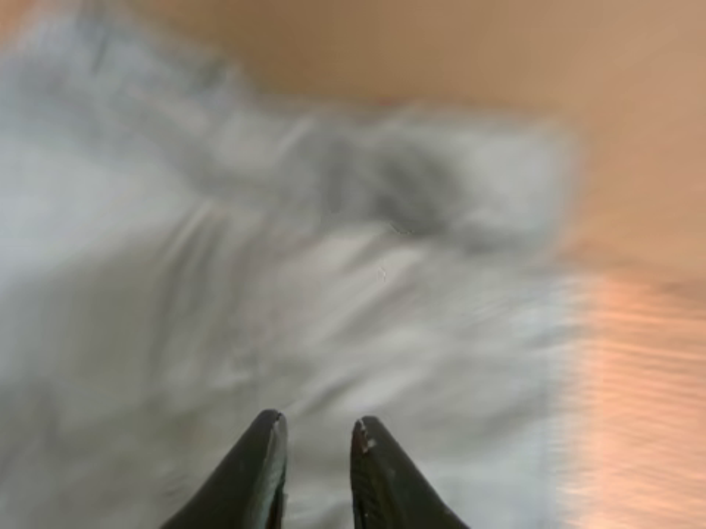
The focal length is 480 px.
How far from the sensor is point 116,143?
9.47 inches

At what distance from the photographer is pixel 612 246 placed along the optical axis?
246 mm

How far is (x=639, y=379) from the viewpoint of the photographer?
0.26m

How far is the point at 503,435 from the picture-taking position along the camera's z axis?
0.24m

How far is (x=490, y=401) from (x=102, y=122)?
0.806 ft

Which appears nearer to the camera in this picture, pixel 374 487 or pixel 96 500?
pixel 374 487

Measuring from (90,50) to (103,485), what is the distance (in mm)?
212

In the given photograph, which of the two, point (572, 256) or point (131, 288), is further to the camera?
point (572, 256)

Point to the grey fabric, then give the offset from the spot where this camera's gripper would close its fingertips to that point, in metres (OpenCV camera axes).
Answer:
[146, 296], offset (-0.091, -0.019, 0.125)

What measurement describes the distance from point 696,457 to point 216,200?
28.0cm

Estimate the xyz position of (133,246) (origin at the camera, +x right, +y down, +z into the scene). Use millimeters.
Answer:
(-107, -9, 226)

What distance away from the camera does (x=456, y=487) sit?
225mm

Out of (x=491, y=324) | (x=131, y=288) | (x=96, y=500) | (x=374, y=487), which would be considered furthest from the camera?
(x=491, y=324)

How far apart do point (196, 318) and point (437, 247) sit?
0.13 m

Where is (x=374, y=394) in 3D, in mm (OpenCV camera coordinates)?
(10, 62, 230)

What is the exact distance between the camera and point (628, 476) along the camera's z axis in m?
0.24

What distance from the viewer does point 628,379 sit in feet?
0.86

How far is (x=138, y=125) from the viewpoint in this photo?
9.58 inches
